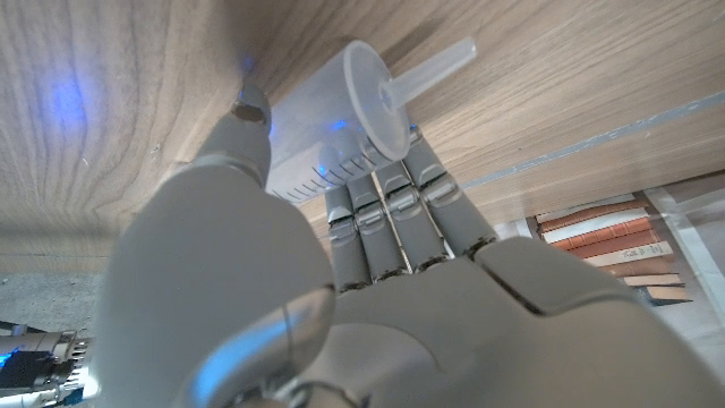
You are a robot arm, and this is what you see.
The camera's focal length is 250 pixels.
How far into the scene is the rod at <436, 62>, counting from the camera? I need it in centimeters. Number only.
11.5

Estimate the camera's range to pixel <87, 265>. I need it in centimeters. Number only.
48.9

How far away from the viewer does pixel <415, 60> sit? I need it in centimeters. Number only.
12.2

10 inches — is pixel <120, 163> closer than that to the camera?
yes

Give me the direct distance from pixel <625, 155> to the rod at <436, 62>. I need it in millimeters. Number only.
272

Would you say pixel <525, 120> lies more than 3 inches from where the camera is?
yes

